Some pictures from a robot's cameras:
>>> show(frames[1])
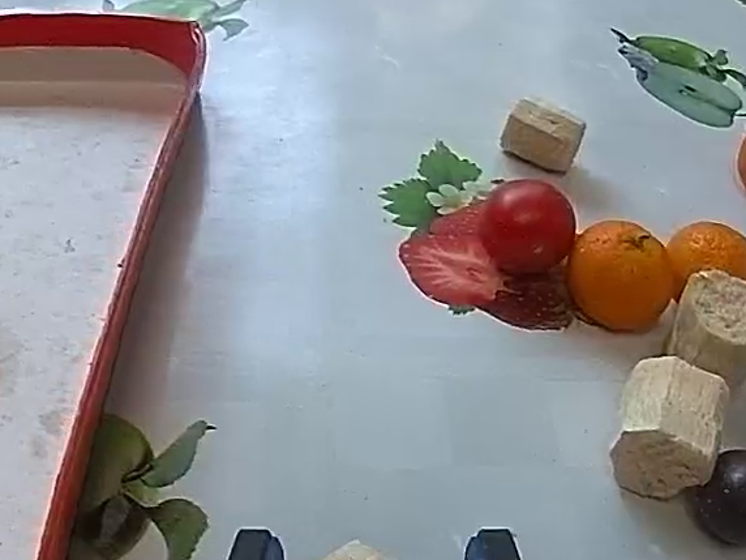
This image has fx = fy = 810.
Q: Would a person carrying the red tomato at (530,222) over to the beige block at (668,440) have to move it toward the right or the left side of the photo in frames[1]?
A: right
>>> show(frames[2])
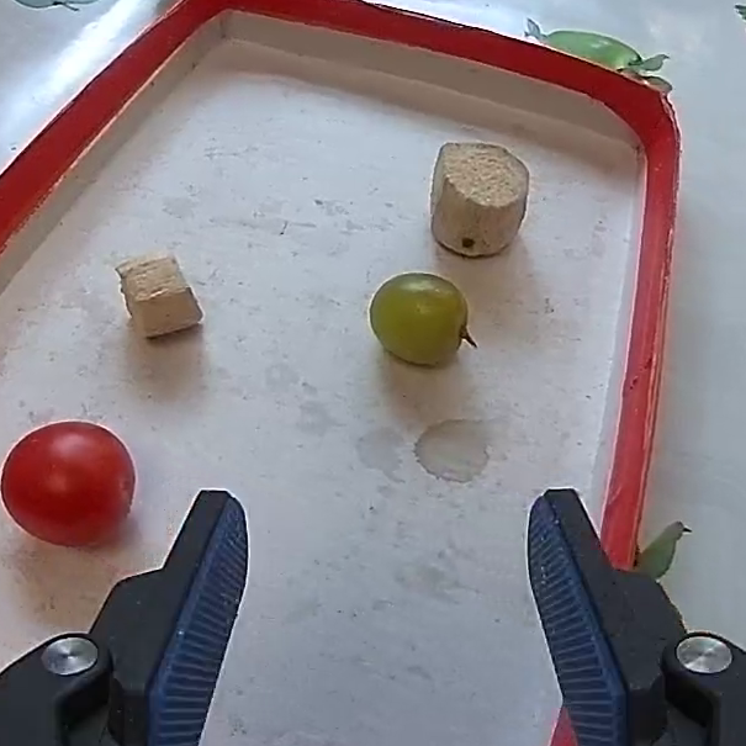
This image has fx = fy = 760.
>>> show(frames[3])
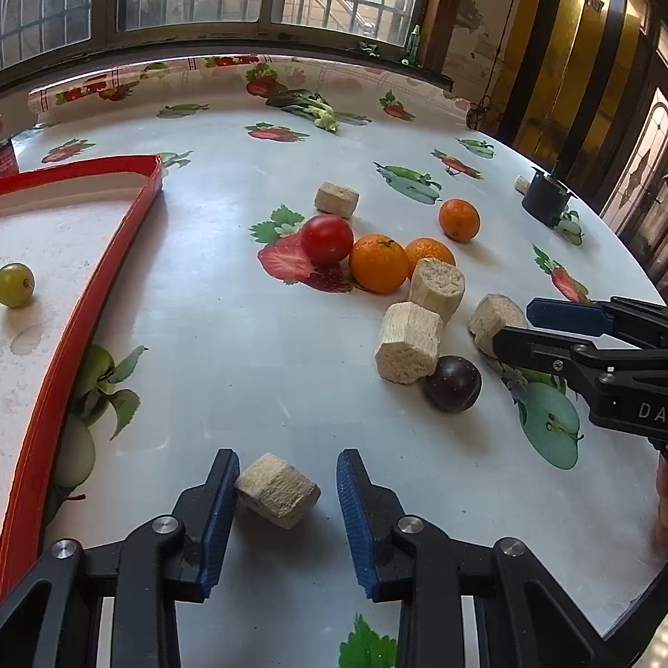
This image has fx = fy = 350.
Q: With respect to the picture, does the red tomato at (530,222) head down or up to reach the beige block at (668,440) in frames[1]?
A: down
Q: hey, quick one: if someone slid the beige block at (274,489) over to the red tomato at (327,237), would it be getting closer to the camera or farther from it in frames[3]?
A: farther
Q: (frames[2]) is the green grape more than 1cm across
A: yes
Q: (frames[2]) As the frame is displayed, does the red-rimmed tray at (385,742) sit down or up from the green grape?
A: down
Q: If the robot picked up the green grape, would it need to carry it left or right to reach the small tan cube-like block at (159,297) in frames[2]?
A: left
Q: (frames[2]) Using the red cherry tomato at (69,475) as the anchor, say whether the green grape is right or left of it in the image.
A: right
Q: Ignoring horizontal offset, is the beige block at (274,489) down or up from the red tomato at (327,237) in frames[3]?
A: down
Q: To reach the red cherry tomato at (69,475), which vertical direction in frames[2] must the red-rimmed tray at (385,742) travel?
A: up
